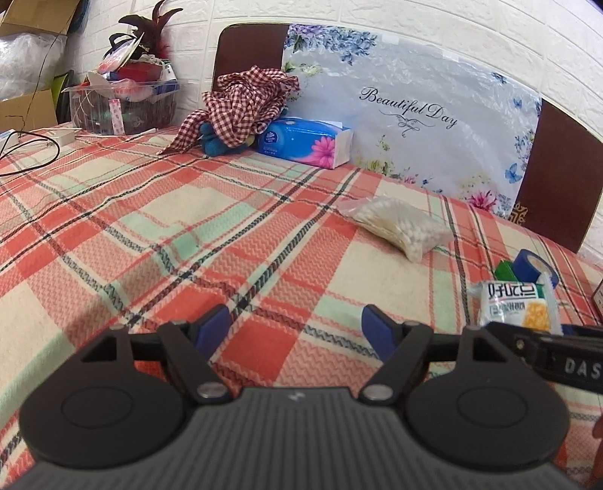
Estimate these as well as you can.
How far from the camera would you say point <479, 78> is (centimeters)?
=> Approx. 32.7 cm.
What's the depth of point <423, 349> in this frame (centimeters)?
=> Approx. 7.6 cm.
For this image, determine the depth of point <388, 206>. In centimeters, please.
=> Approx. 26.1 cm.
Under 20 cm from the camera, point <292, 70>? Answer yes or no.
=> No.
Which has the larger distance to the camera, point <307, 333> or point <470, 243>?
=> Point <470, 243>.
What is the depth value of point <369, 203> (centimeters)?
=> Approx. 26.4 cm.
